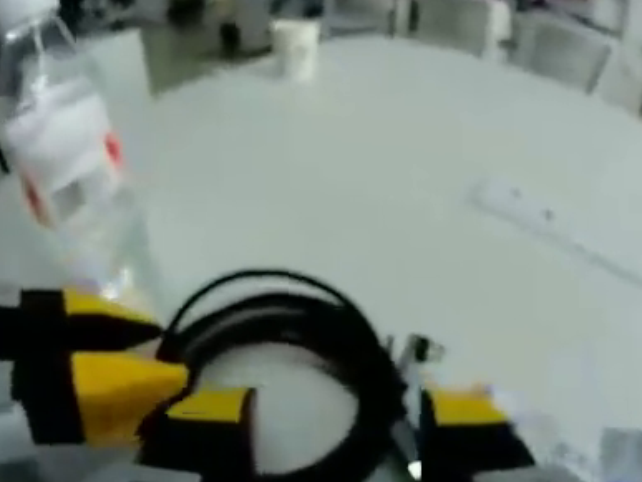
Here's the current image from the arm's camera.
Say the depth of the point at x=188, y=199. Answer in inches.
9.9 inches

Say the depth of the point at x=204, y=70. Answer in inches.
130.5 inches

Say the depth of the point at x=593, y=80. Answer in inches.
39.6 inches

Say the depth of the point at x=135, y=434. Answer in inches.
3.9 inches

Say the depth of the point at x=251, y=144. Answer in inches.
12.3 inches

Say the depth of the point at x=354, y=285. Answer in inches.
7.4 inches

